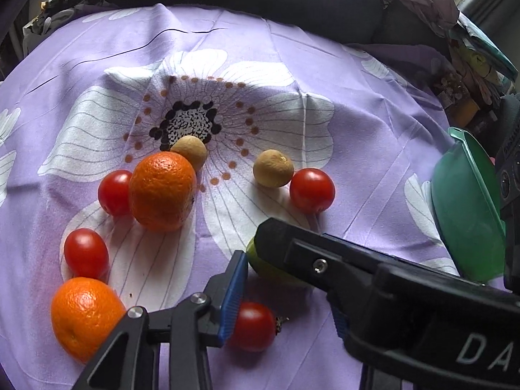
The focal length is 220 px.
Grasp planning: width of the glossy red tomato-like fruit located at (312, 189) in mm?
Roughly 30 mm.

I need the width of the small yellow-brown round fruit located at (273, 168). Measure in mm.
Roughly 26 mm.

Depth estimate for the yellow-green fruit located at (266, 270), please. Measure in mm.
Roughly 109 mm.

